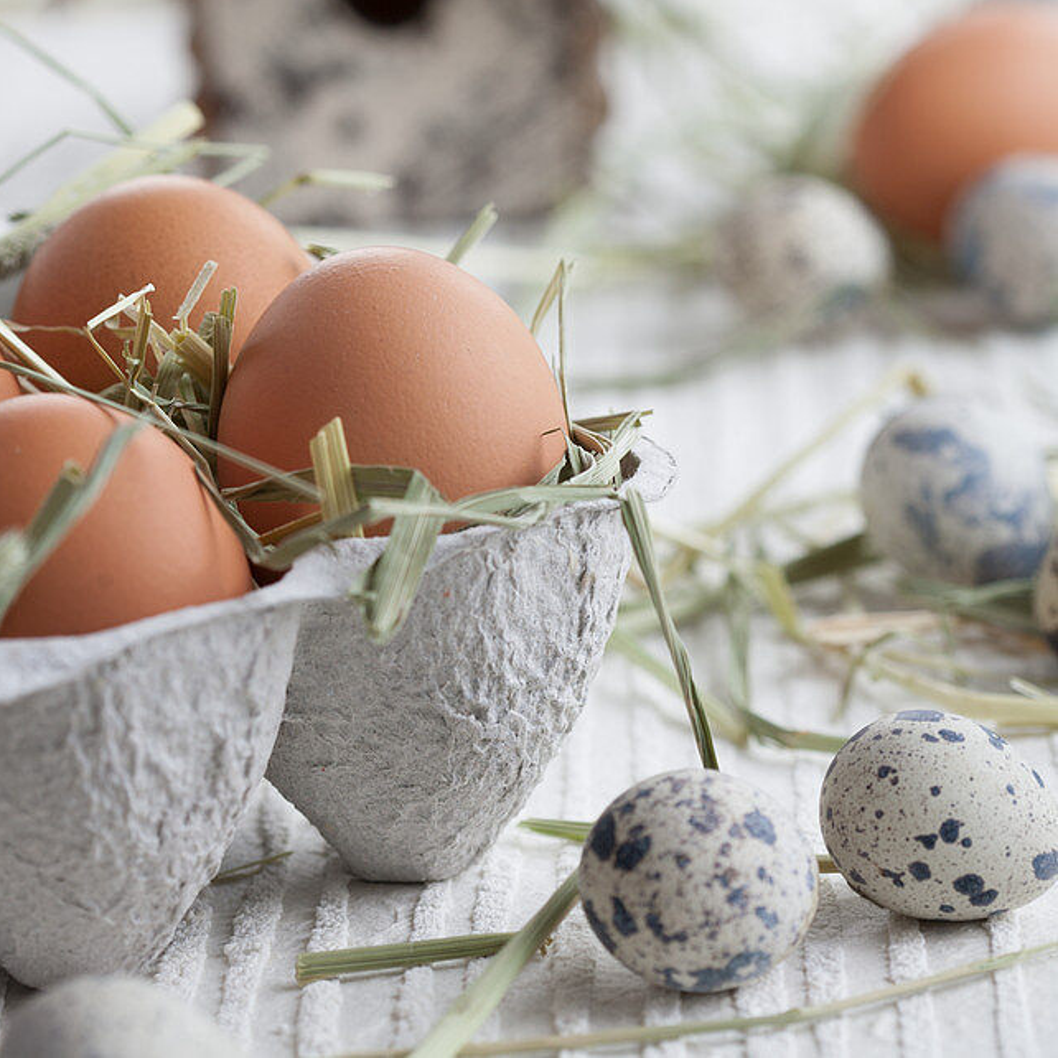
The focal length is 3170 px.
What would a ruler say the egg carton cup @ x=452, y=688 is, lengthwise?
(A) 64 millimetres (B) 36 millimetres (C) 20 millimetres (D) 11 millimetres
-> (A)
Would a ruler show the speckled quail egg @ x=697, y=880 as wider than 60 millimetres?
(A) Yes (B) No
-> (B)
